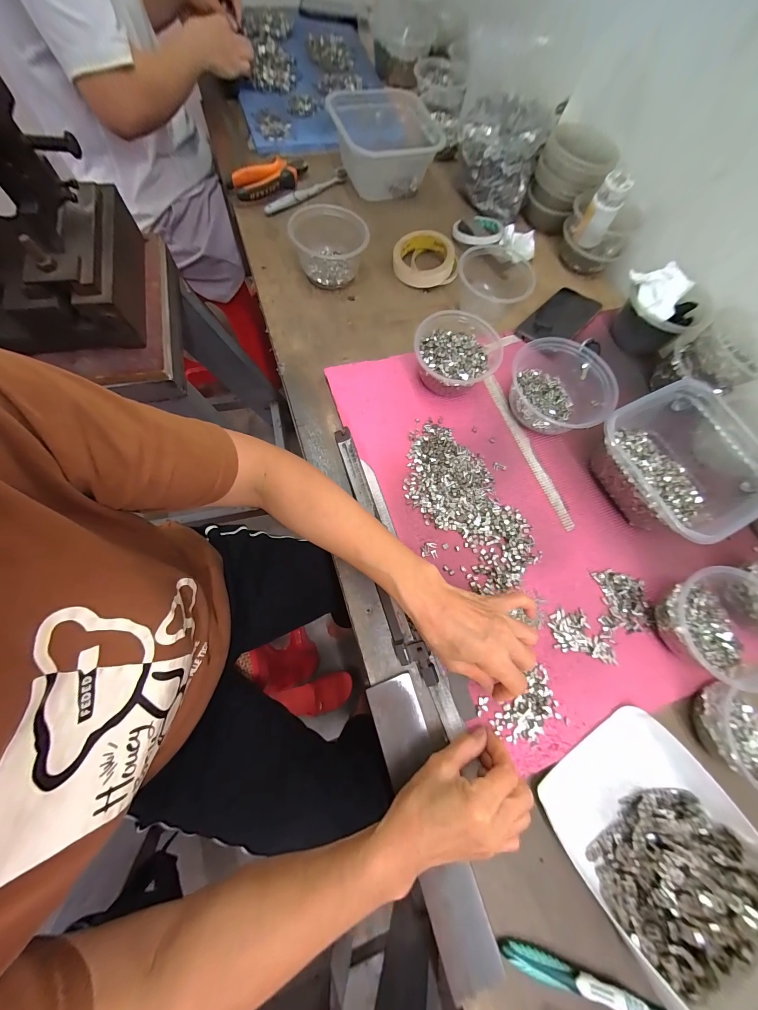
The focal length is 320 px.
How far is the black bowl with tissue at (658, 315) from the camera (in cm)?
49.2
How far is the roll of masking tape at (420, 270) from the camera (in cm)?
53.4
